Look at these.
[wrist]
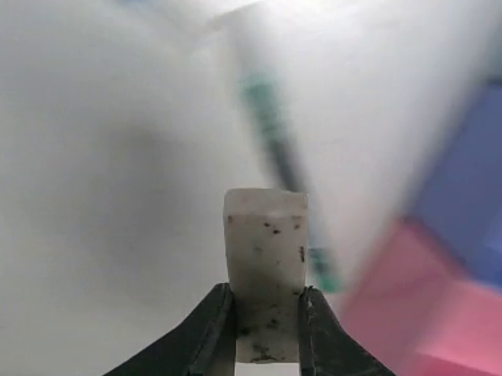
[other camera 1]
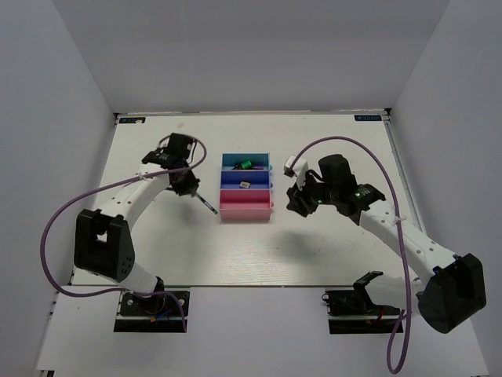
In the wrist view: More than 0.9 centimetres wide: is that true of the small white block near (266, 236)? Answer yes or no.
Yes
